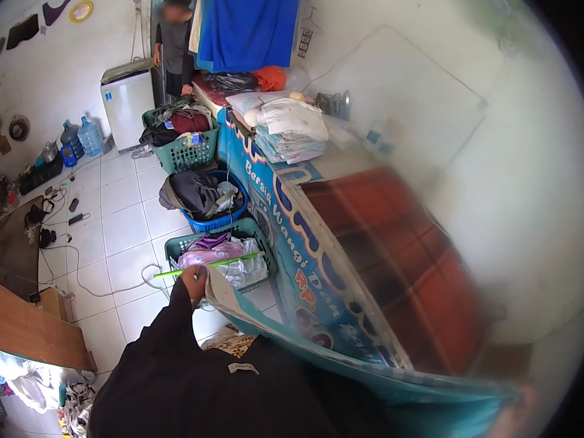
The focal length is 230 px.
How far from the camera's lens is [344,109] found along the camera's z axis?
3.911 ft

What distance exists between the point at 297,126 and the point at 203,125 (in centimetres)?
69.5

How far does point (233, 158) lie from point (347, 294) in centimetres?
98.6

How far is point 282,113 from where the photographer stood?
794 millimetres

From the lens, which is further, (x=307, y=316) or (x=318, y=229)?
(x=307, y=316)

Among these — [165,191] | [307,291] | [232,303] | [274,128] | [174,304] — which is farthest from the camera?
[165,191]

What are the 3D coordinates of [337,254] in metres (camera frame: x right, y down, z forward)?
(0.146, 0.111, 0.706)

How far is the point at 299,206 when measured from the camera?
2.587 feet

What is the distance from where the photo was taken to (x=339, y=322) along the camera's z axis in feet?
2.538

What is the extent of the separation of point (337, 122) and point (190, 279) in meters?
1.135

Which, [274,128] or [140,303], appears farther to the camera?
[140,303]

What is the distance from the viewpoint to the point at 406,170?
1.022 m

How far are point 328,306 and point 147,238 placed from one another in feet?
4.346

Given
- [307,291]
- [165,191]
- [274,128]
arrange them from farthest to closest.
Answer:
[165,191]
[307,291]
[274,128]

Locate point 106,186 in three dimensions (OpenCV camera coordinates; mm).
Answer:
(-1653, -323, 1496)

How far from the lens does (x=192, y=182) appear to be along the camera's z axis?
1163 millimetres

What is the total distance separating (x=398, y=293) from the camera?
2.200ft

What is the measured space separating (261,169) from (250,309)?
63.2cm

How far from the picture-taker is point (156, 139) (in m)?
1.021

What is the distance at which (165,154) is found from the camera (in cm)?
108.6

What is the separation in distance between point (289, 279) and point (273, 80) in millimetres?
1208

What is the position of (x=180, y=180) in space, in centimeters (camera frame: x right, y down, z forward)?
(-62.2, -22.4, 113.8)

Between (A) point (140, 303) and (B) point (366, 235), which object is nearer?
(B) point (366, 235)
